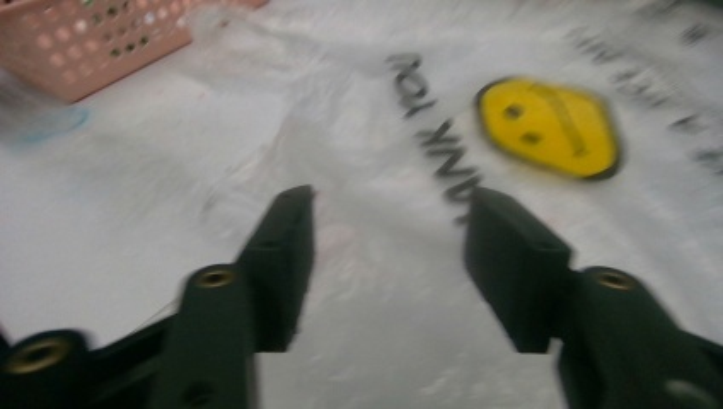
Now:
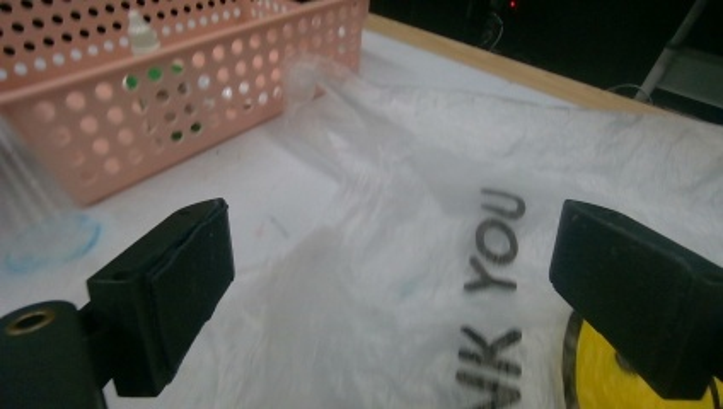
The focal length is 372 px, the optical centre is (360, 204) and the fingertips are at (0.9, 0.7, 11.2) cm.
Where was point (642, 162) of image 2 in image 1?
[478, 10]
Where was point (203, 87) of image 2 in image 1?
[142, 6]
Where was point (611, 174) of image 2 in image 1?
[464, 23]
